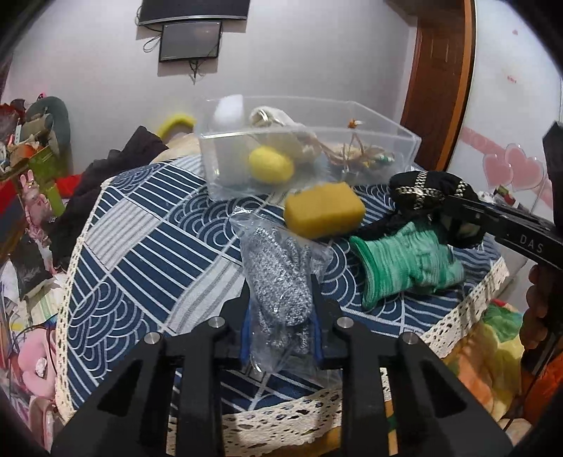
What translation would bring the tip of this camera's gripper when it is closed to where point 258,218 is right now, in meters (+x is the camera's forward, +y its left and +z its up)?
(0.012, 0.016, 0.040)

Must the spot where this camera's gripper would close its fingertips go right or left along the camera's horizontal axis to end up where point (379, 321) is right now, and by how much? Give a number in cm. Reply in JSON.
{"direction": "right", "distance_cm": 6.9}

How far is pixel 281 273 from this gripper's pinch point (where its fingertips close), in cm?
2.5

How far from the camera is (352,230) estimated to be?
0.187 m

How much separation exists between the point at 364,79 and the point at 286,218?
81.47 inches

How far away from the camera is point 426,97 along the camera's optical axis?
1483 mm

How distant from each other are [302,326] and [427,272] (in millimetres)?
114

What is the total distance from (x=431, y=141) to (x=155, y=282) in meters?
2.274

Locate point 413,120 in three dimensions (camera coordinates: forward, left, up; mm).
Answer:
(1718, -1352, 1100)

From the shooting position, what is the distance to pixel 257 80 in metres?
1.291

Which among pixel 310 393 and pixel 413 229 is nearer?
pixel 310 393

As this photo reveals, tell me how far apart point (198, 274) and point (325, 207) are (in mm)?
111

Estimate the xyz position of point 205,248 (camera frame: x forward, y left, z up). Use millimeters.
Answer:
(168, 62, -17)

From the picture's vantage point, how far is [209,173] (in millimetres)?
185

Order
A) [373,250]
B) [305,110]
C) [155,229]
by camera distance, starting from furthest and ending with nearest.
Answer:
1. [305,110]
2. [155,229]
3. [373,250]

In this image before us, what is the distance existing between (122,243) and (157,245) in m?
0.039

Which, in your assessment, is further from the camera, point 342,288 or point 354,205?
point 354,205

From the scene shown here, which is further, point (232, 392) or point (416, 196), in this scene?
point (416, 196)

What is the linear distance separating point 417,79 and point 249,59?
5.495 ft

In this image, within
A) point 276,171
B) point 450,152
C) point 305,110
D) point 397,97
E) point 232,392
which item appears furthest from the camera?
point 397,97

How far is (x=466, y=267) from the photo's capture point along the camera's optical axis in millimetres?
172

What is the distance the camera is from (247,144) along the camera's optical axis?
173 millimetres

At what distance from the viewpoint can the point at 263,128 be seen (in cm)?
16.8

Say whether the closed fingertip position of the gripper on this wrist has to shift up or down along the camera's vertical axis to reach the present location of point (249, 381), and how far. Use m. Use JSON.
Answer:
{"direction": "down", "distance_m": 0.051}

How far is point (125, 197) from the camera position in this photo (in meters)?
0.201

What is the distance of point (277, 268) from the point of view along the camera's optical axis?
0.111m

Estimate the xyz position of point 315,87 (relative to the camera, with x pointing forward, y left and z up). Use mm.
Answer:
(1472, -269, 1131)
